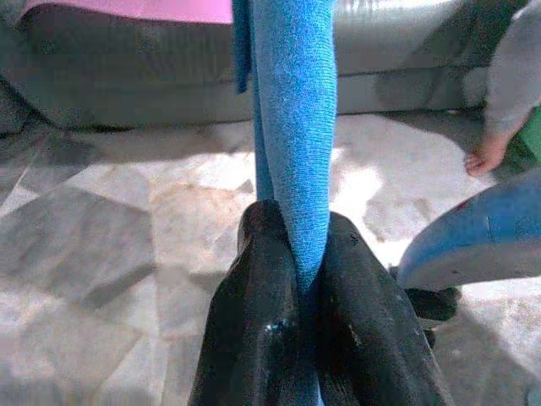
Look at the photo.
depth to the blue cloth seen at (296,128): 7.0 cm
point-to-point distance the blue cloth seen at (296,128)–point (327,46): 1.9 cm
farther of point (29,57) and point (327,46): point (29,57)
viewer distance to point (219,154): 110.7 cm
point (395,292)/point (40,38) farther from lens: point (40,38)
depth of point (378,18): 82.6 cm
point (197,282) distance from lens: 87.6 cm
est. distance point (197,282) to point (219,154): 42.8 cm
